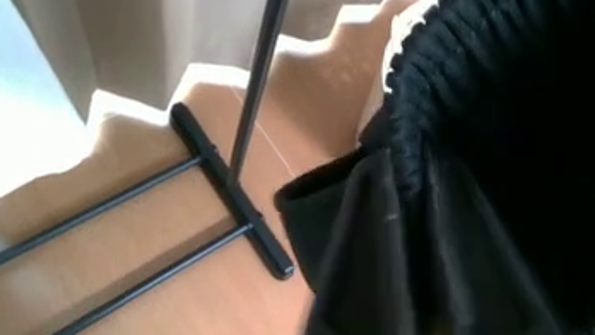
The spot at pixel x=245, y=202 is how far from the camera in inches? 42.5 in.
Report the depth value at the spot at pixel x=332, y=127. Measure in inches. 48.6 in.
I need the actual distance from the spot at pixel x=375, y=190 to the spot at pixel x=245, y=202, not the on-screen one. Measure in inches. 38.5 in.
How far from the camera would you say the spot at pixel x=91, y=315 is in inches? 37.6 in.
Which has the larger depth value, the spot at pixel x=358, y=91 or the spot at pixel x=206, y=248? The spot at pixel x=358, y=91.
